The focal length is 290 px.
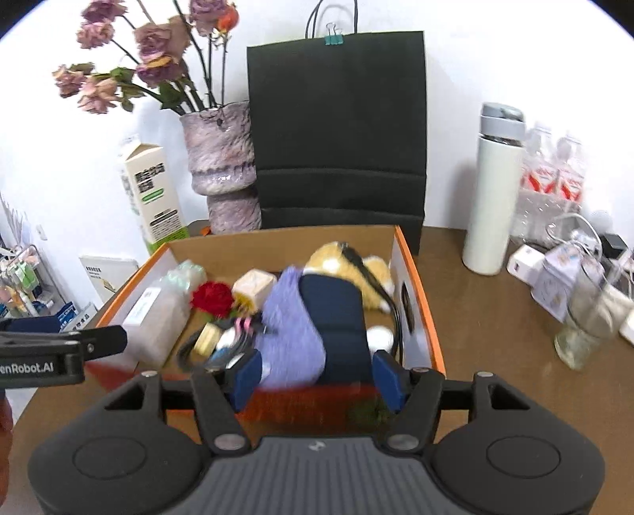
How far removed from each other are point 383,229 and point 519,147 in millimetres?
207

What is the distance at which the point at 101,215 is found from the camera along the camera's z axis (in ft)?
2.459

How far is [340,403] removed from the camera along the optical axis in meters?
0.194

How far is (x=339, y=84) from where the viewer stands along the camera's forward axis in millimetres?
319

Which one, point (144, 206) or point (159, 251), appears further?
point (144, 206)

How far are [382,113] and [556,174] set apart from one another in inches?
12.07

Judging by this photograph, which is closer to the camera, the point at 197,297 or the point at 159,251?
the point at 197,297

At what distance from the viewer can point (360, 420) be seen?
0.210 metres

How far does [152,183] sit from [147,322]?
25.6cm

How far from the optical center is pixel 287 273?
0.285 m

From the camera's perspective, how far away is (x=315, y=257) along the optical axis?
336 millimetres

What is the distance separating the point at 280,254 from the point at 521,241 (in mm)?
410

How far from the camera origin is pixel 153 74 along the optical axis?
0.268 m

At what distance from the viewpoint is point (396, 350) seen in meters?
0.290

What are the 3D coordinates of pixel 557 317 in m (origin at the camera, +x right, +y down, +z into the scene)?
(0.311, 0.042, 0.288)

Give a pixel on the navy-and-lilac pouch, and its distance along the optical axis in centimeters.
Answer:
(317, 321), 25.2 centimeters

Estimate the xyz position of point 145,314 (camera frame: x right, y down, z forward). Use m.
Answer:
(-0.179, 0.030, 0.267)
